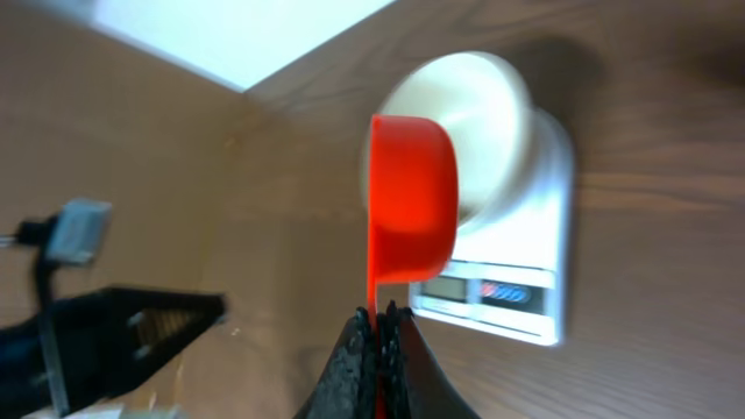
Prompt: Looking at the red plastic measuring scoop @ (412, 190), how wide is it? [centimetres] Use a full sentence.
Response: To fit around the red plastic measuring scoop @ (412, 190), the fingers should spread 2 centimetres.

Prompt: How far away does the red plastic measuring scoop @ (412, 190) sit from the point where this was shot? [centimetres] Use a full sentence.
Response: Looking through the camera, the red plastic measuring scoop @ (412, 190) is about 9 centimetres away.

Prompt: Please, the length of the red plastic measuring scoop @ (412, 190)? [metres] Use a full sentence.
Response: At full length, the red plastic measuring scoop @ (412, 190) measures close to 0.04 metres.

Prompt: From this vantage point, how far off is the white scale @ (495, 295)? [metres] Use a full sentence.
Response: From the viewpoint of this photo, the white scale @ (495, 295) is 0.34 metres away.

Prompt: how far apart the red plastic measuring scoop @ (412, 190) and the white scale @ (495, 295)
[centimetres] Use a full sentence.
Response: The vector from the red plastic measuring scoop @ (412, 190) to the white scale @ (495, 295) has a length of 28 centimetres.

